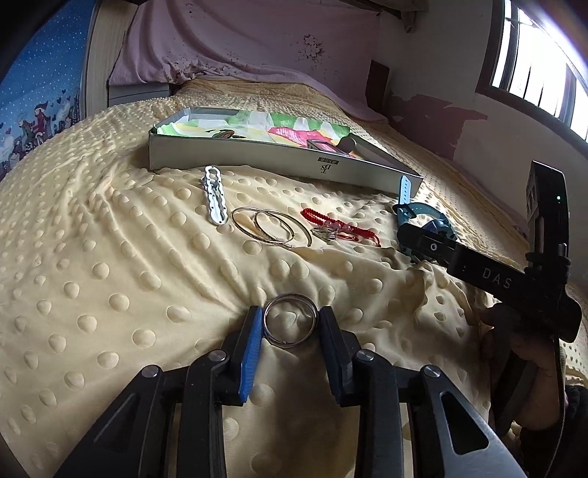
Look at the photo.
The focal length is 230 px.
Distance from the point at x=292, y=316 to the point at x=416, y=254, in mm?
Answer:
137 mm
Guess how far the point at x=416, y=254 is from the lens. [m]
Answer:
0.18 m
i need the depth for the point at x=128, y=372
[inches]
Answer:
3 in
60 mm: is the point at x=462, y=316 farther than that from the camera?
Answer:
yes
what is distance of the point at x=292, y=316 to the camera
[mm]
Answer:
108 mm
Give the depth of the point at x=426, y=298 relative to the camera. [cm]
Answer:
13 cm
